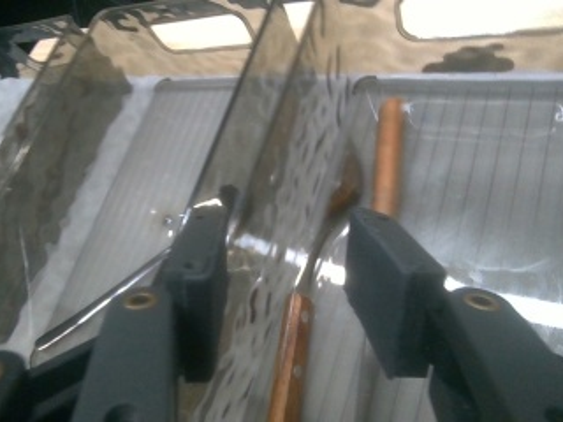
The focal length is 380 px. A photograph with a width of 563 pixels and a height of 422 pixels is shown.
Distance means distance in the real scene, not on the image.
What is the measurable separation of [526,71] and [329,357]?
7.43 inches

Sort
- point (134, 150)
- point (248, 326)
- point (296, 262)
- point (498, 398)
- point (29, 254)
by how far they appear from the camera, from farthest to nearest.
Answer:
point (134, 150) > point (29, 254) > point (296, 262) > point (248, 326) > point (498, 398)

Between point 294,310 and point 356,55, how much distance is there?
0.525 ft

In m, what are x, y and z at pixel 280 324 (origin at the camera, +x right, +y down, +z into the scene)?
(-0.001, 0.061, 0.208)

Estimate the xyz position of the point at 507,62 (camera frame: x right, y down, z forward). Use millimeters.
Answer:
(124, -82, 218)

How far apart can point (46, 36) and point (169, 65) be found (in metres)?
0.123

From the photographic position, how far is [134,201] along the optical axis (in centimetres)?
28.9

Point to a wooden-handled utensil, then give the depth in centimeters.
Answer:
[291,350], 19.6 centimeters

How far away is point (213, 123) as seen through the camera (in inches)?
11.49

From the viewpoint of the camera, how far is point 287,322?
0.201m

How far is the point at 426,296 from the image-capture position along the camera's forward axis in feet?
0.244

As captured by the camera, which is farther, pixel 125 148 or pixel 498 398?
pixel 125 148

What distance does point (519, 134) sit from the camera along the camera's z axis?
209 mm

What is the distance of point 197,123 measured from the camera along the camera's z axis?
0.298 metres

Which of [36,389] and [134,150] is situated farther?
[134,150]

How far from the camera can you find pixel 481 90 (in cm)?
22.6

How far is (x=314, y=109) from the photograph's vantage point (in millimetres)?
209

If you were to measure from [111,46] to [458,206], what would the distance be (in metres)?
0.269
